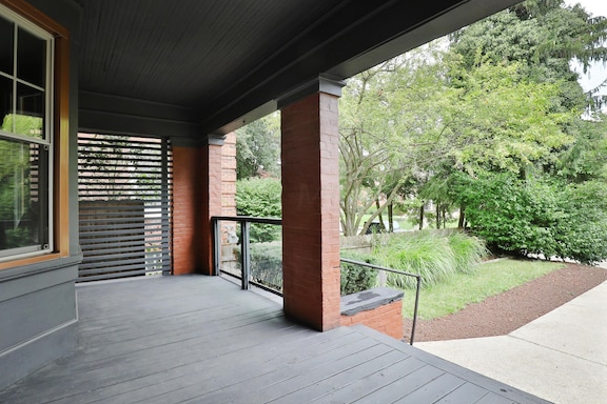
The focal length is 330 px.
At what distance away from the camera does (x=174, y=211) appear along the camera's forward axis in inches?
207

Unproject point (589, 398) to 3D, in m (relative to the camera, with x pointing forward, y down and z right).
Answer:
(3.00, 1.76, 2.56)

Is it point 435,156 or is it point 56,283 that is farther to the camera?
point 435,156

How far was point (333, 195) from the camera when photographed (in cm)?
296

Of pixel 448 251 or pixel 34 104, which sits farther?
pixel 448 251

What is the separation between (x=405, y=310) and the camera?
5.59 metres

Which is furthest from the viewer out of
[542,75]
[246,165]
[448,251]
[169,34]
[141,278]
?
[246,165]

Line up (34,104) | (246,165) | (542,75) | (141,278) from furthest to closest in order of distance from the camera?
(246,165)
(542,75)
(141,278)
(34,104)

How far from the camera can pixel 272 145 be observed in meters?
12.9

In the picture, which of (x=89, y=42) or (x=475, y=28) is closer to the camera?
(x=89, y=42)

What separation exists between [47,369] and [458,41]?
415 inches

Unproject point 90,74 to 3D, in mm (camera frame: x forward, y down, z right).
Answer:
(3985, -1549, -2583)

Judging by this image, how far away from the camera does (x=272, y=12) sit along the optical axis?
2.65 metres

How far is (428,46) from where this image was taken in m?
6.91

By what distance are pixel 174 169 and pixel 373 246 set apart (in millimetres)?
4513

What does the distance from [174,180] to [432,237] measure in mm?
5936

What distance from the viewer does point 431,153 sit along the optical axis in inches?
292

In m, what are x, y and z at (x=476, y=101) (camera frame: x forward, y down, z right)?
(6.73, -2.05, 3.53)

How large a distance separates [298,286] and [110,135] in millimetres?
3745

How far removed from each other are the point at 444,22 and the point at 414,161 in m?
6.02

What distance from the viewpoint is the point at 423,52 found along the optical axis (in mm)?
6917

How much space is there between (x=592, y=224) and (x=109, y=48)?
998 centimetres

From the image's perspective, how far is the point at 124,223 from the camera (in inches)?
195
